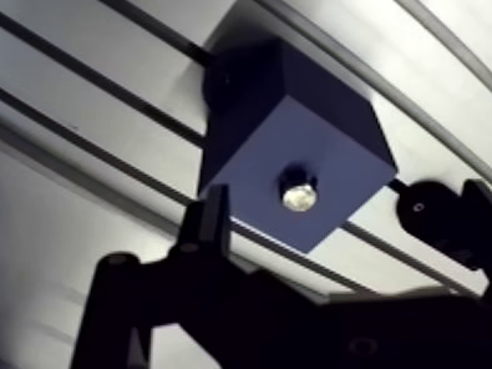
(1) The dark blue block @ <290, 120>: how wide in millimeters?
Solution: 108 mm
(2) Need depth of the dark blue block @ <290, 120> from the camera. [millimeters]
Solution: 218 mm
